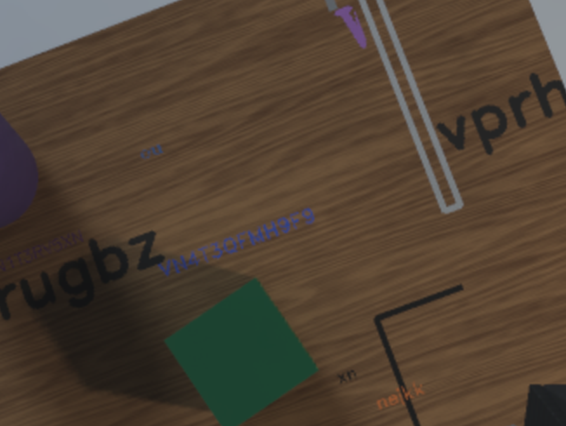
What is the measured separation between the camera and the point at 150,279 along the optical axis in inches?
15.48

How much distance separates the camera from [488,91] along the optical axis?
0.403m

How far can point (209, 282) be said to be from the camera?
39.3 centimetres

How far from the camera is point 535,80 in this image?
0.404 meters

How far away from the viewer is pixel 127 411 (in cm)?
38.7

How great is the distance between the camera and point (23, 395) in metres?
0.387

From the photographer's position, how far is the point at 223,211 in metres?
0.396

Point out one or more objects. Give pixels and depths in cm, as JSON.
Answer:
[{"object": "block", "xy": [242, 355], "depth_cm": 34.4}]
